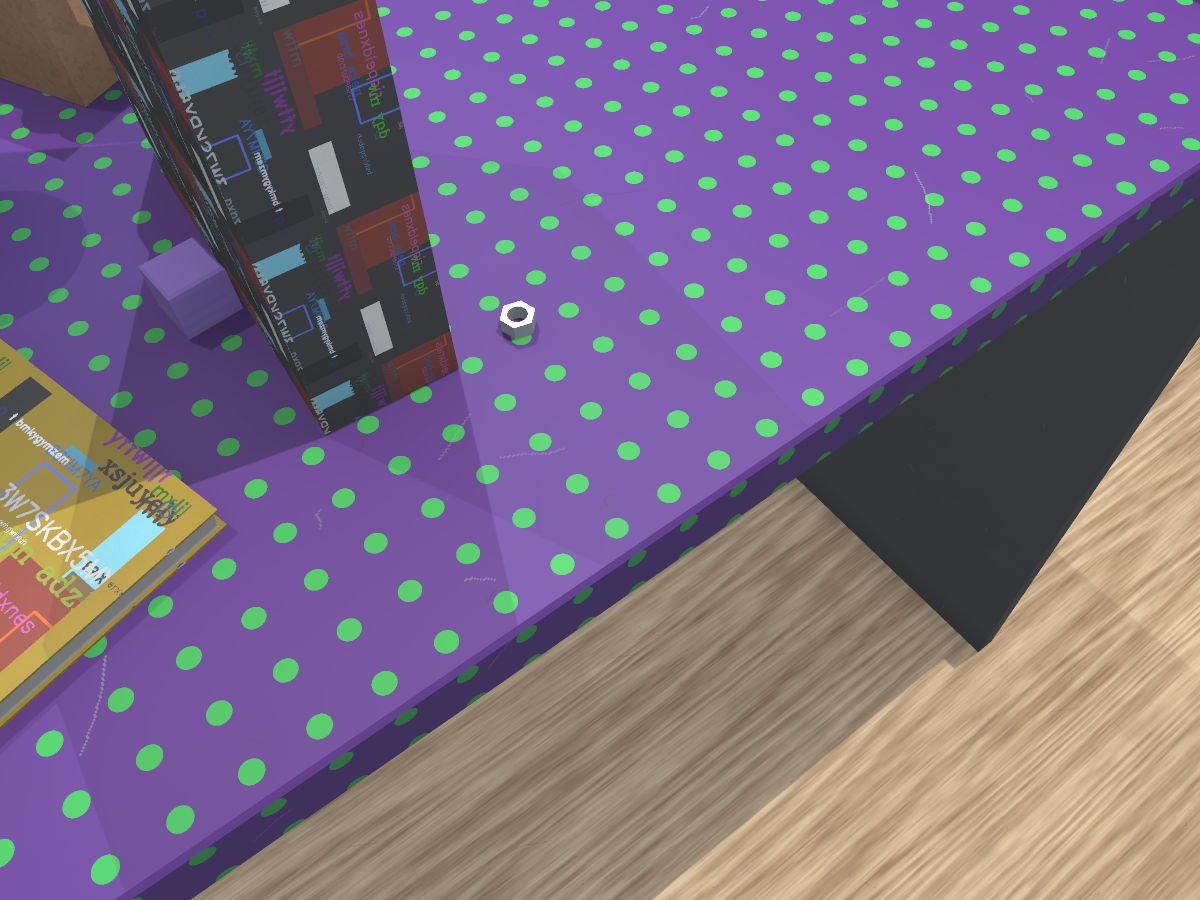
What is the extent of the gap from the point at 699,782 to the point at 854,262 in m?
0.668

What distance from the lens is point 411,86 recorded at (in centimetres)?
50.2

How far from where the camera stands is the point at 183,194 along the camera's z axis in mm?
420

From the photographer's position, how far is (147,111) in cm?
37.4

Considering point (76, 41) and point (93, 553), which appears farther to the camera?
point (76, 41)

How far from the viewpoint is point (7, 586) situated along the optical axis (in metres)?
0.338

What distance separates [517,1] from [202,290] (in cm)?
25.1

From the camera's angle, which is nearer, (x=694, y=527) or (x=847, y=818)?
(x=694, y=527)

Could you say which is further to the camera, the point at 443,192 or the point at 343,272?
the point at 443,192

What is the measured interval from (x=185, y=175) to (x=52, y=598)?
0.501ft

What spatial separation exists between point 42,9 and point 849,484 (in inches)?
32.59

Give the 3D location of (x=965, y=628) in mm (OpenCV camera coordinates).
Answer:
(367, 179, 1028)

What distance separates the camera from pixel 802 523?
1.123m

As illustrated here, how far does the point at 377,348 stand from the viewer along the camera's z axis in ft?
1.196

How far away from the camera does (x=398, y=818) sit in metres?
0.955

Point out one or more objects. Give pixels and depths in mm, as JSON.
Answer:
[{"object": "block", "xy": [191, 287], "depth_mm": 395}]

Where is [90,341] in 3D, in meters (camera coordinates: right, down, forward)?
(-0.206, -0.044, 0.413)

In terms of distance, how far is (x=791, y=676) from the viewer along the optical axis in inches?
40.27
